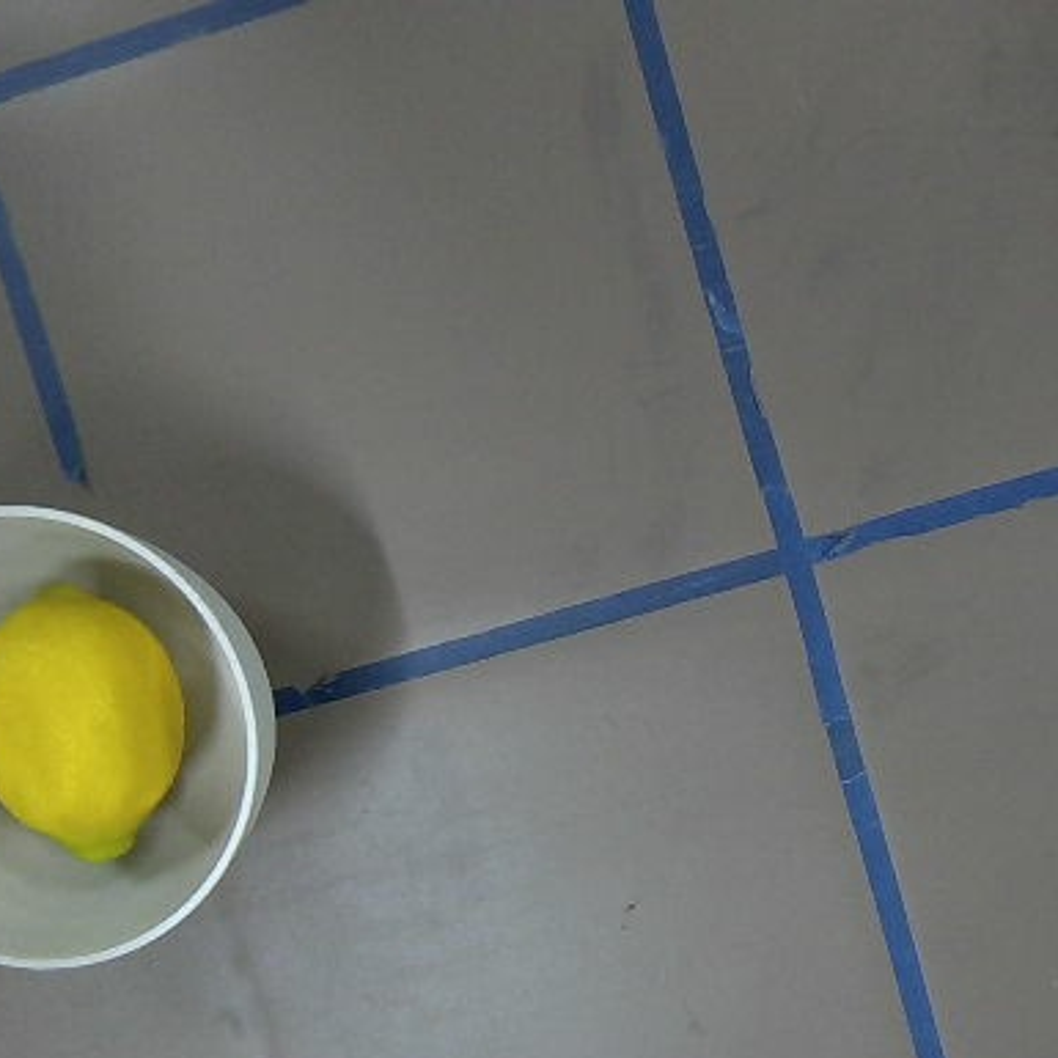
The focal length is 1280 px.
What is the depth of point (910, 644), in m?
0.464
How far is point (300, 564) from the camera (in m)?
0.470
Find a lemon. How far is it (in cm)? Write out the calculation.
Location: (78, 699)
Opposite edges: (16, 815), (135, 617)
Size in the image = sqrt((135 - 16)^2 + (815 - 617)^2) = 231 px
True size: about 7.6 cm
Distance from the camera = focal length * true size / size in the image = 1280 * 7.6 / 231 = 42.1 cm
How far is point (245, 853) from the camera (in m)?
0.484
